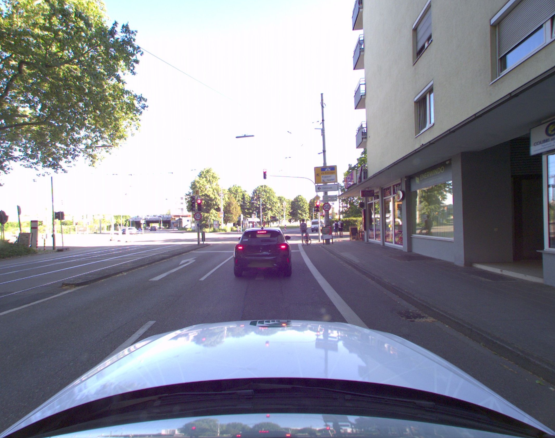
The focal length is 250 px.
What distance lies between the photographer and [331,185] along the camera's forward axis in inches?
695

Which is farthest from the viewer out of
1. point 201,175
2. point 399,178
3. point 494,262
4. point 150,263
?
point 201,175

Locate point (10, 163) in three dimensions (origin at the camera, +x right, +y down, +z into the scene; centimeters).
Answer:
(-1952, -397, 1761)

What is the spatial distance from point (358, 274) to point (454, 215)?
10.9 ft

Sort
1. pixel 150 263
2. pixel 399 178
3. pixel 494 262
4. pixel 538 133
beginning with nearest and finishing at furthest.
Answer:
pixel 538 133 → pixel 494 262 → pixel 150 263 → pixel 399 178

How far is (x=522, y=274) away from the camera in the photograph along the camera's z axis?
5651mm

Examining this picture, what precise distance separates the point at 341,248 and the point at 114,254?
12.7 meters

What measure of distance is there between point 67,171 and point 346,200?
1371 inches

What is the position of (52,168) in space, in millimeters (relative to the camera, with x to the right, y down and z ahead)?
(-19103, -4184, 20589)

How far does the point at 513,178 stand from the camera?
746 cm

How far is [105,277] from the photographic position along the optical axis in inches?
277

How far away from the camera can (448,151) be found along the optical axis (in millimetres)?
7191

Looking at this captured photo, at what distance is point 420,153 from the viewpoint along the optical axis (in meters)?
7.25

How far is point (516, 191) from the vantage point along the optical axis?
7.42 m

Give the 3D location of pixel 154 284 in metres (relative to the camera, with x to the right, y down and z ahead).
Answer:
(-3.19, 1.67, 6.35)

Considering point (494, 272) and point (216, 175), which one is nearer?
point (494, 272)

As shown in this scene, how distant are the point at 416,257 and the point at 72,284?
34.7ft

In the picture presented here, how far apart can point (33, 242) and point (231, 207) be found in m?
45.3

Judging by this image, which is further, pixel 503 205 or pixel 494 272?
pixel 503 205

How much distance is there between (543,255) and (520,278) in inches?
29.0

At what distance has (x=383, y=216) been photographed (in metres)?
13.9

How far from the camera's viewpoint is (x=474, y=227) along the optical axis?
7267 mm

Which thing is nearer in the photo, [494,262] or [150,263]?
[494,262]
